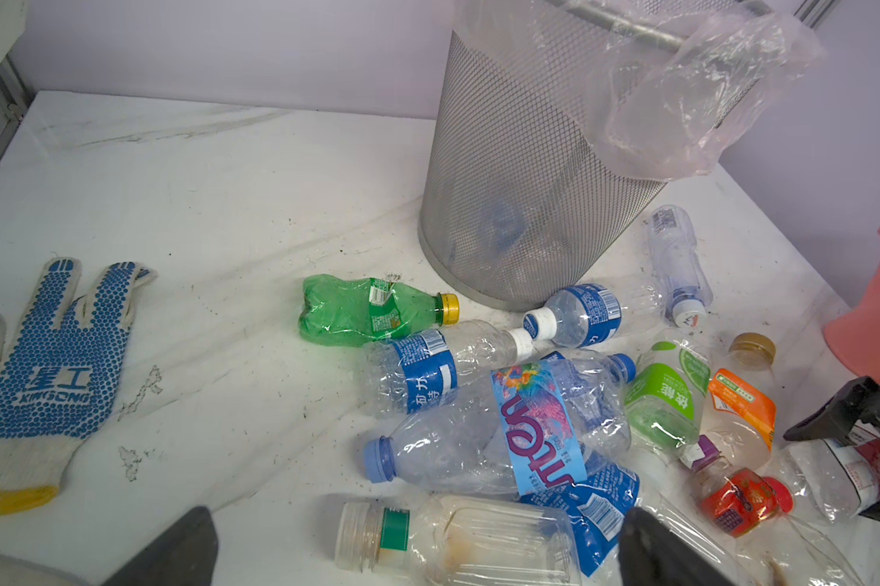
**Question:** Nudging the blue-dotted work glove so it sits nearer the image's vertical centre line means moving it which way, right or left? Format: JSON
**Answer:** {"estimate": "right"}

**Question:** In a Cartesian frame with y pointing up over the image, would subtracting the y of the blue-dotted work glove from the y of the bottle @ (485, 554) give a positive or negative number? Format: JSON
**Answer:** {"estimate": "negative"}

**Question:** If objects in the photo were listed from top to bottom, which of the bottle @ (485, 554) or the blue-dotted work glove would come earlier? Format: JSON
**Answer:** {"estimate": "the blue-dotted work glove"}

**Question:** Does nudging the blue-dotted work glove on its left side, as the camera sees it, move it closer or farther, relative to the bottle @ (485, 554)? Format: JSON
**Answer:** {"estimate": "closer"}

